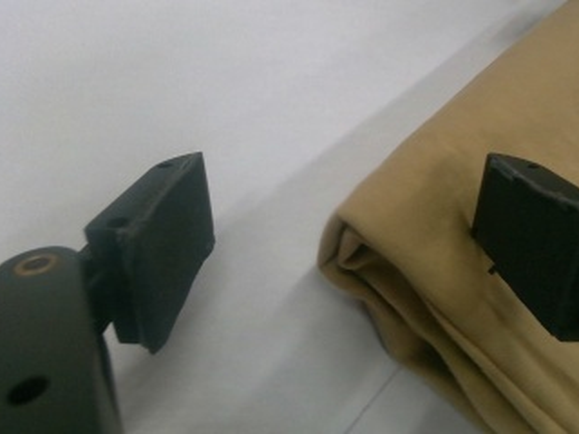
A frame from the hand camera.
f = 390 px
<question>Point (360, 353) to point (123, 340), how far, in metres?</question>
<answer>The distance is about 0.068 m.</answer>
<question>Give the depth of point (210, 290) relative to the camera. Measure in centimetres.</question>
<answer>11.6 cm.</answer>
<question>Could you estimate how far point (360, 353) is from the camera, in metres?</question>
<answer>Maybe 0.116 m.</answer>
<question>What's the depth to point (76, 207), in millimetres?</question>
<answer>Roughly 118 mm.</answer>
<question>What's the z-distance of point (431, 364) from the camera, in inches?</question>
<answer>Its depth is about 4.2 in.</answer>
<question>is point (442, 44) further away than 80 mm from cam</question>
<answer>yes</answer>
